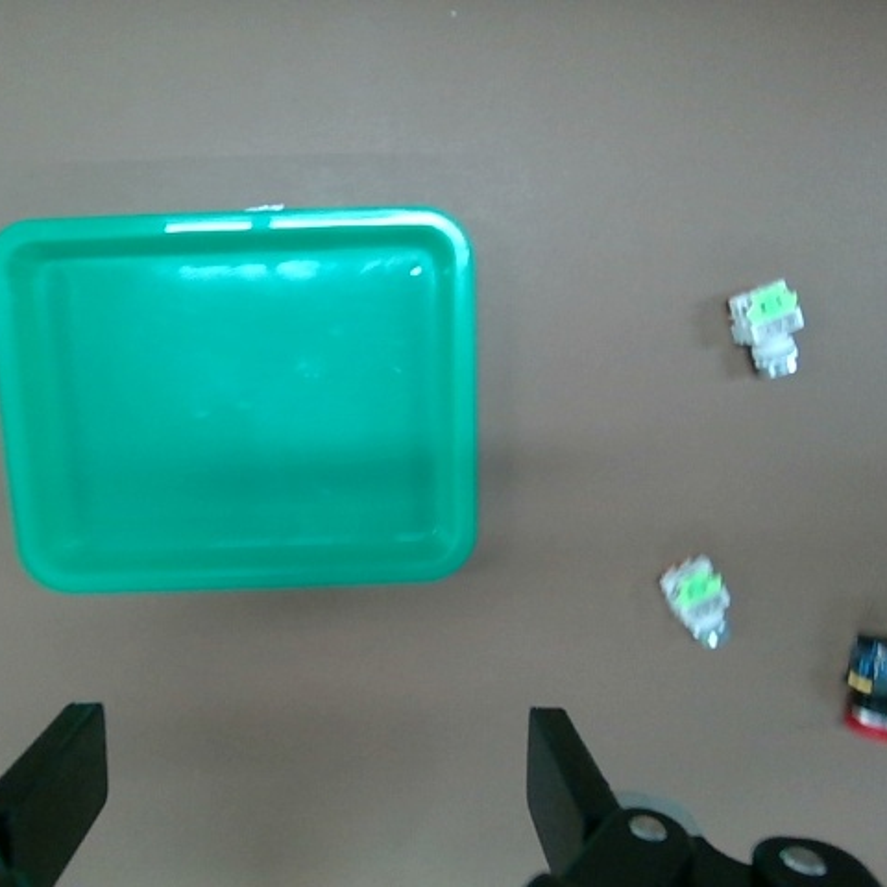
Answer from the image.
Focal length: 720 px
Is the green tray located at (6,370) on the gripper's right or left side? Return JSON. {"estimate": "left"}
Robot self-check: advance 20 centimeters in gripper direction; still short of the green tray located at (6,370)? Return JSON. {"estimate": true}
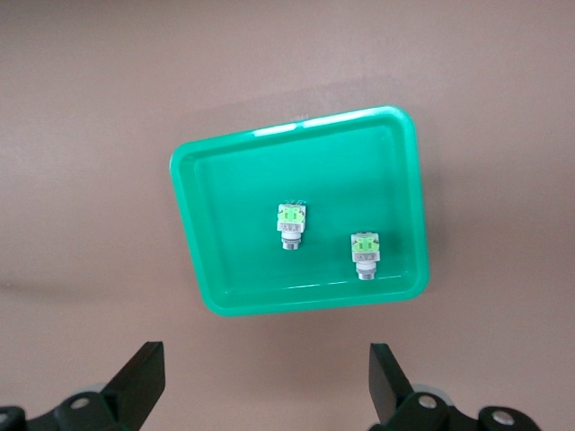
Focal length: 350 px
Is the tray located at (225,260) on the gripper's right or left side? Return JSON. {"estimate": "left"}
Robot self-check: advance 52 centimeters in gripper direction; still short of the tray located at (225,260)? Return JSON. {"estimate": false}
